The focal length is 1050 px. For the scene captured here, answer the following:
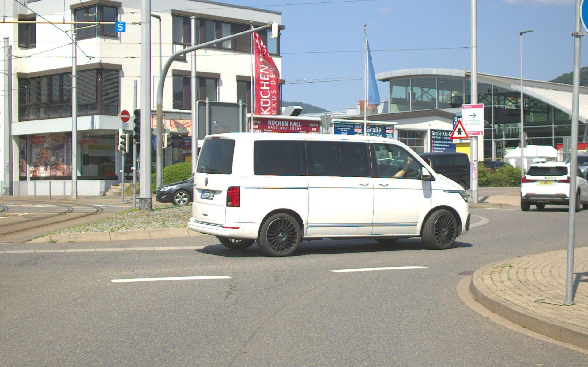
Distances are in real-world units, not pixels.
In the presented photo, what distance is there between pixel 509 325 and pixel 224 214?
7015 mm

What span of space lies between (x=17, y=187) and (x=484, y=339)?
55.3 meters

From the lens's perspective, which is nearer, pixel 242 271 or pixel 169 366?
pixel 169 366

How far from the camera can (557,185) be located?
33235 millimetres

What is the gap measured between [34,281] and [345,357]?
6.26m

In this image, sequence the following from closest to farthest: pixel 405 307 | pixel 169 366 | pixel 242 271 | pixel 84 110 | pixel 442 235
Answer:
pixel 169 366
pixel 405 307
pixel 242 271
pixel 442 235
pixel 84 110

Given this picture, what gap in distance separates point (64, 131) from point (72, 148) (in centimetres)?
179

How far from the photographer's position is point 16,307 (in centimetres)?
1106

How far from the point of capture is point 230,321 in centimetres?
1010

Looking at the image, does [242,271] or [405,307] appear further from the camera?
[242,271]

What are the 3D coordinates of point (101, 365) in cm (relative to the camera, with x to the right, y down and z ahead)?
(-145, 140, 797)

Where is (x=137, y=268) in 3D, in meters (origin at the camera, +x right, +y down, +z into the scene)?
(-2.21, 1.27, 15.06)

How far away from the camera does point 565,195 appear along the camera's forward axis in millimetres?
32888

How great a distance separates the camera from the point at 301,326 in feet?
31.9

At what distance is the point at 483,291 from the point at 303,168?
571 cm

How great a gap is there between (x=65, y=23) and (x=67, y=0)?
1318mm

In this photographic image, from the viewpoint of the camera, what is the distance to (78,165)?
5977 centimetres

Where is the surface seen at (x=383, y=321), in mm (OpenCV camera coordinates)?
(888, 1367, 10199)

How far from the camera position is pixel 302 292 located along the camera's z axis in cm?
1226

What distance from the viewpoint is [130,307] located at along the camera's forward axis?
1099 centimetres

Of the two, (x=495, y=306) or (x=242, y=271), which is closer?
(x=495, y=306)

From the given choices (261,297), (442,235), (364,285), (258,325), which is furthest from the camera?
(442,235)

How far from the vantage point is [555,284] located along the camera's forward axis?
11.8 m
